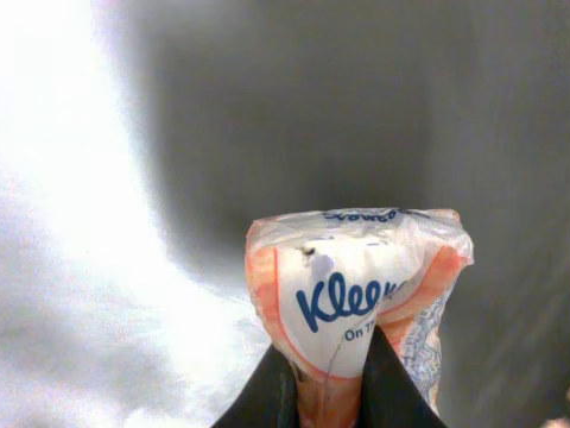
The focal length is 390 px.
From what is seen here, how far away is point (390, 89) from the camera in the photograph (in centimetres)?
11.3

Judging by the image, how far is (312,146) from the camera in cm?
11.6

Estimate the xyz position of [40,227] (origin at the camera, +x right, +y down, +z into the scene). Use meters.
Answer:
(-0.069, 0.004, 0.116)

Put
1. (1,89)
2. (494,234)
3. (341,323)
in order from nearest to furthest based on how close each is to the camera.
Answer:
(341,323), (1,89), (494,234)

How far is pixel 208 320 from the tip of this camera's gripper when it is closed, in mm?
47

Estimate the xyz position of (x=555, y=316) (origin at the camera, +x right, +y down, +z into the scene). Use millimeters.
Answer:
(102, 39, 135)

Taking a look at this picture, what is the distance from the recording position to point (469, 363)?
0.14 m

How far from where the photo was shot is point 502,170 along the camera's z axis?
12.2 cm

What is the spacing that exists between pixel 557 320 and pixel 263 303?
0.13 metres

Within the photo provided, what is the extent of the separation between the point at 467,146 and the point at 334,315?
0.08 metres

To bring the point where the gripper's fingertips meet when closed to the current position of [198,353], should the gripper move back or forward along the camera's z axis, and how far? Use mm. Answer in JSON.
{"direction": "forward", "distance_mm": 37}

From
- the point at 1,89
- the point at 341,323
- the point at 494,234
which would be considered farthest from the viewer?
the point at 494,234

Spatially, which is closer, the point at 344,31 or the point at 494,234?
the point at 344,31

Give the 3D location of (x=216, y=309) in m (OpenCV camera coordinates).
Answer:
(-0.022, 0.031, 0.128)

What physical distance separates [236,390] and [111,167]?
8.5cm

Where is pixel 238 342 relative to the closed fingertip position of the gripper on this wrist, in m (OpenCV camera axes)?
(-0.024, 0.010, 0.037)

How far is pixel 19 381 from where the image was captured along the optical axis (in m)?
0.13

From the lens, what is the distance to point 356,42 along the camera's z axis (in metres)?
0.11

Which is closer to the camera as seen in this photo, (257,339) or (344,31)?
(344,31)

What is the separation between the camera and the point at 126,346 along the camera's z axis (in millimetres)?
129

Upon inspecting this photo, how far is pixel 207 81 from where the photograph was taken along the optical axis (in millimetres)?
109

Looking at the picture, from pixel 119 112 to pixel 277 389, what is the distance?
8.4cm

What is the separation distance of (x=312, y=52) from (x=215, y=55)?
0.088 ft

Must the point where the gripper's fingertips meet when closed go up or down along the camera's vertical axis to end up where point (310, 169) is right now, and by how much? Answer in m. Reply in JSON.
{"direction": "up", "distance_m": 0.047}

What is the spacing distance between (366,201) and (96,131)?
80 millimetres

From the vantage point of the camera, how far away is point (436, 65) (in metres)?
0.11

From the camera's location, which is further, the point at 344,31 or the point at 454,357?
the point at 454,357
